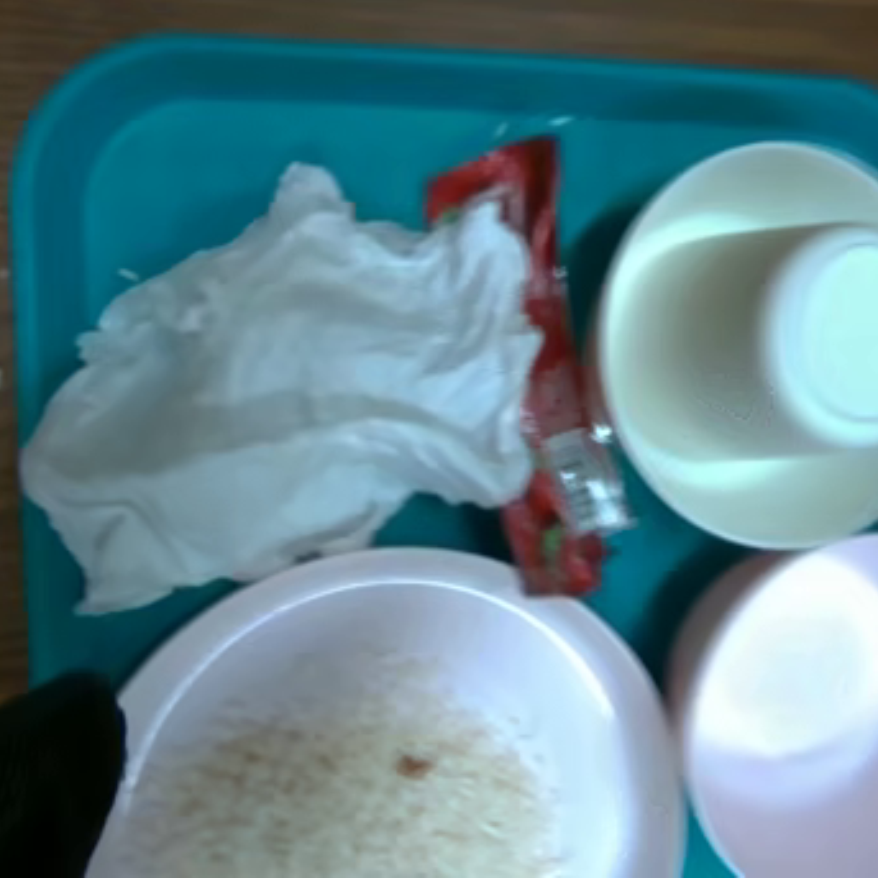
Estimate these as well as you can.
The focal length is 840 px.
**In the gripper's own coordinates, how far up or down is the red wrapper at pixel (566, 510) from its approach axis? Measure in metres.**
It's 0.058 m down.

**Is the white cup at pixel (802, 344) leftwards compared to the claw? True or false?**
false

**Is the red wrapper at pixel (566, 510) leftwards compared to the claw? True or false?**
false

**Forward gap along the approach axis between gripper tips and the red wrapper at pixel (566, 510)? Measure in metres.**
The red wrapper at pixel (566, 510): 0.136 m.

